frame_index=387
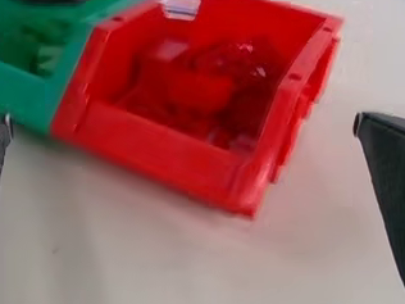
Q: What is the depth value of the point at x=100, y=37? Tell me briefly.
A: Approximately 282 millimetres.
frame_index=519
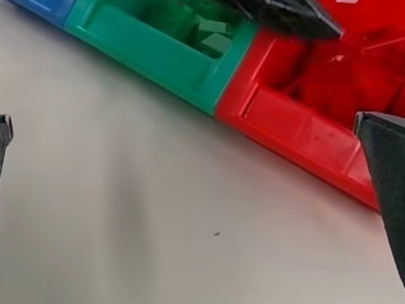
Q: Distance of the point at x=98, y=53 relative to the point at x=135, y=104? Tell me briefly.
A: 63 millimetres or so.
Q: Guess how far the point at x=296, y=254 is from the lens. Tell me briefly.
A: Depth: 246 millimetres.
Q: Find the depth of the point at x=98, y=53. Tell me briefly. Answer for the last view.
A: About 348 millimetres from the camera.
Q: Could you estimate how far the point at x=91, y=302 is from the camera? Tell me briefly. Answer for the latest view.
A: Roughly 211 millimetres from the viewpoint.
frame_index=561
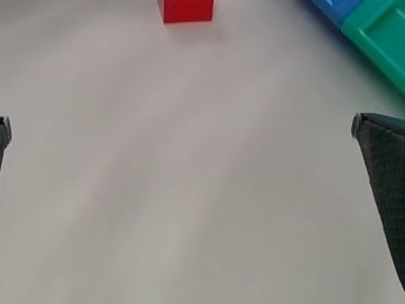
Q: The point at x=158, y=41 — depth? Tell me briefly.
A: The point at x=158, y=41 sits about 297 millimetres away.
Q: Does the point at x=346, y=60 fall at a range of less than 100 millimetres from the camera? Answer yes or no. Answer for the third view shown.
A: No
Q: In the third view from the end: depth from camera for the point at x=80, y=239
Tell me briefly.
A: That's 245 millimetres.
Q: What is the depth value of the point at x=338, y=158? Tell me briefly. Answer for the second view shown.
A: Close to 269 millimetres.
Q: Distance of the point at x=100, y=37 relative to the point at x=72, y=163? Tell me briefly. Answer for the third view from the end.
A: I'd say 74 millimetres.
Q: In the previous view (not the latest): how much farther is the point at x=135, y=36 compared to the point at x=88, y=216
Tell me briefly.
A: Looks like 63 millimetres.
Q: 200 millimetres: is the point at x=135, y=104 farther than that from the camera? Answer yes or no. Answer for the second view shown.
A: Yes
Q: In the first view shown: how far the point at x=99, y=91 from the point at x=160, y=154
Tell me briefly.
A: approx 56 millimetres
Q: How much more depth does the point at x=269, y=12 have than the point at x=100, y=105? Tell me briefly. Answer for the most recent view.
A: I'd say 73 millimetres.
